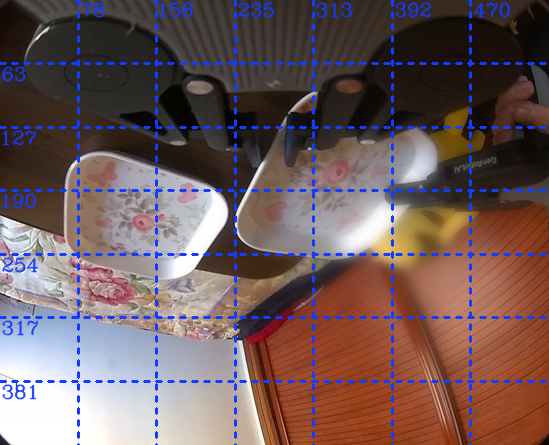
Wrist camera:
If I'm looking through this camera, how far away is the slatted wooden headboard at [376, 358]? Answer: The camera is 650 mm from the slatted wooden headboard at [376, 358].
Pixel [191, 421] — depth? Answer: It's roughly 1336 mm from the lens.
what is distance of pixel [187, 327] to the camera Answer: The camera is 1068 mm from pixel [187, 327].
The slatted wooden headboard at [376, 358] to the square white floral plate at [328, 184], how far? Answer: I'd say 704 mm.
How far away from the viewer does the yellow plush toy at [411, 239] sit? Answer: 543 mm.
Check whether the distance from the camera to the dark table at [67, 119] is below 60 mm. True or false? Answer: false
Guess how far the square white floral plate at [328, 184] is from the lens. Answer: 189 mm, roughly.
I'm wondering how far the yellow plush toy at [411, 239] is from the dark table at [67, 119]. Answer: It's about 646 mm.
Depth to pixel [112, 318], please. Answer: I'd estimate 929 mm.
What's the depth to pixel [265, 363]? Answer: Roughly 1025 mm from the viewpoint.
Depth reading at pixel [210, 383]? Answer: 1646 mm.
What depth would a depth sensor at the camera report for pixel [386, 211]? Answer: Estimated at 215 mm.
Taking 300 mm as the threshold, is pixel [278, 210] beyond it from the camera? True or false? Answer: false
